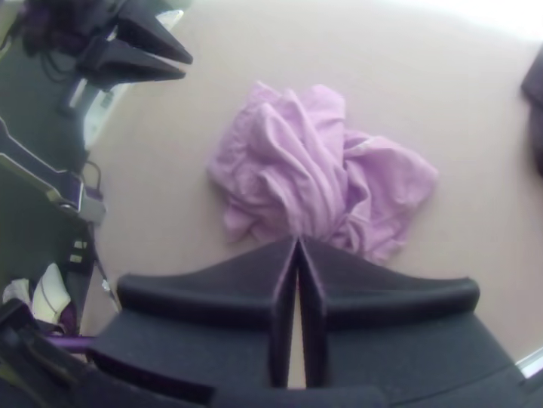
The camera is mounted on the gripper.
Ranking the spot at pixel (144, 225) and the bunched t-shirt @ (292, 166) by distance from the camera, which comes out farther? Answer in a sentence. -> The spot at pixel (144, 225) is the farther one.
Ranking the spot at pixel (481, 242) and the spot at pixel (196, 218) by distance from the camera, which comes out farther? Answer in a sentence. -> The spot at pixel (196, 218) is the farther one.
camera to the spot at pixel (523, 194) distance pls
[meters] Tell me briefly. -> About 0.165 metres.
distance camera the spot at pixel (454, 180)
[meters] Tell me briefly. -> About 0.208 metres from the camera.
